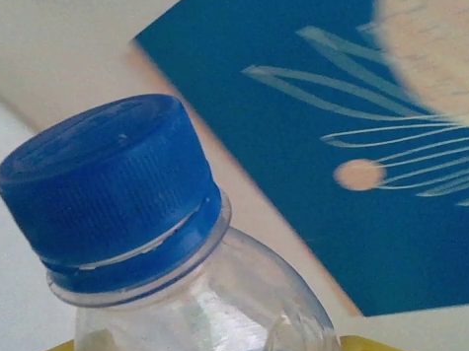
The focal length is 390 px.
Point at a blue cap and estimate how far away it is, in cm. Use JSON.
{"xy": [117, 175], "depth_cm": 6.4}
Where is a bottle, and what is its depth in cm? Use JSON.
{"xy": [206, 348], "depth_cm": 7.0}
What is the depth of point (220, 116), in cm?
30.7
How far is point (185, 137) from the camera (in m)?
0.07
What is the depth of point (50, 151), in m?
0.07
